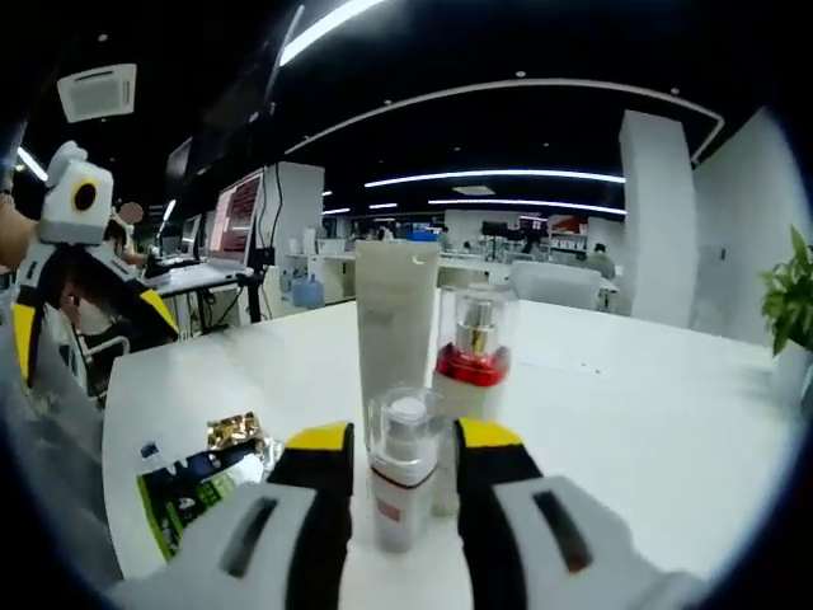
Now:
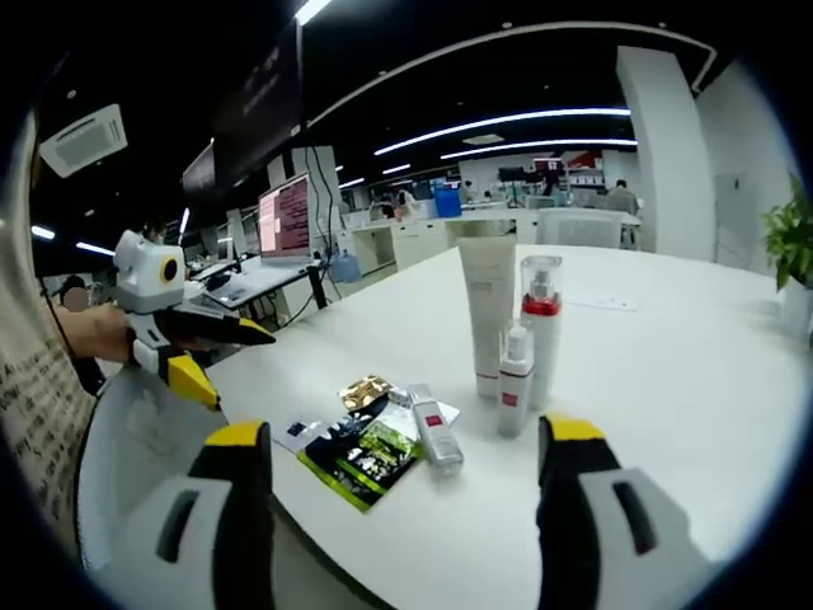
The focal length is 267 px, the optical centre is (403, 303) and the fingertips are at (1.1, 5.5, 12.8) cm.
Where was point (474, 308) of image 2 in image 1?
[364, 353]
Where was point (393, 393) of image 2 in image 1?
[263, 443]
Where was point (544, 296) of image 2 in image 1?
[479, 351]
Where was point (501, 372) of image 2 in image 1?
[373, 469]
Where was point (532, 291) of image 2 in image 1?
[459, 339]
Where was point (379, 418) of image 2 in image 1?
[229, 470]
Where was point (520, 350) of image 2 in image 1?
[407, 444]
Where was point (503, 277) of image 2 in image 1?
[414, 307]
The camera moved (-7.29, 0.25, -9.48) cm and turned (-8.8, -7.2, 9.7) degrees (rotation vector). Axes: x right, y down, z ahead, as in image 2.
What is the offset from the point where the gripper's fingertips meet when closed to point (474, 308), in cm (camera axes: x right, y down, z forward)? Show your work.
Match in image 1: (364, 353)
Lens distortion: small
With the camera's turn undone = (364, 353) rotated by (8.8, 7.2, -9.7) degrees = (403, 314)
Disparity in x = 403 - 474 = -71 px
Pixels from centre = 403 - 403 = 0 px
Depth = (focal length × move right - pixels from centre × move ahead) / disparity = (267 × (-7.29) - 0 × (-9.48)) / (-71) = (-1946.43 - 0) / (-71) = -1946.43 / (-71) = 27.4 cm
Right of the camera ≈ 7.5 cm
Down from the camera ≈ 0.5 cm
From the fingertips = (right, down, depth) - fingertips = (7.5, 0.5, 27.4) - (1.1, 5.5, 12.8) = (6.4, -5.0, 14.6) cm
Between the fingers? no
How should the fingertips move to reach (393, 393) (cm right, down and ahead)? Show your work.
Match in image 1: (263, 443)
Lens distortion: too large to triangulate
Depth by eye ≈ 32.8 cm
Right of the camera ≈ -1.3 cm
Down from the camera ≈ 11.5 cm
From the fingertips = (right, down, depth) - fingertips = (-1.3, 11.5, 32.8) - (1.1, 5.5, 12.8) = (-2.4, 6.0, 20.0) cm
Between the fingers? no
